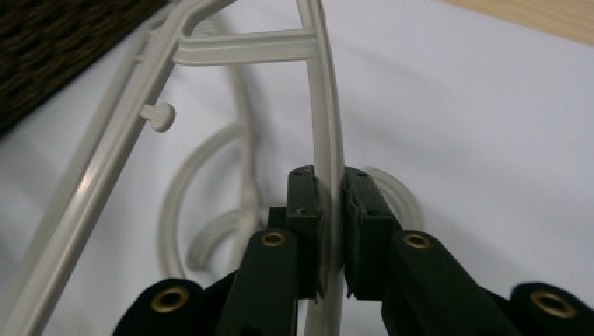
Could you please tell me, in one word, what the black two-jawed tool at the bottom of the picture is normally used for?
Gripping
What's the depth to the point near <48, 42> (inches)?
Maybe 8.7 in.
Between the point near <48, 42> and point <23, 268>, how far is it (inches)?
The distance is about 6.2 in.
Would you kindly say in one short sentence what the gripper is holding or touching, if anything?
The gripper is holding a thin, pale plastic bar between its jaws.
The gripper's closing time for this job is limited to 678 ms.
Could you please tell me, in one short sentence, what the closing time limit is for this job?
The closing time limit is 678 ms.
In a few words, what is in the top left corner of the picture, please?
A dark brown, woven-looking surface
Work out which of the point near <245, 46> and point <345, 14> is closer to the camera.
The nearer one is the point near <245, 46>.
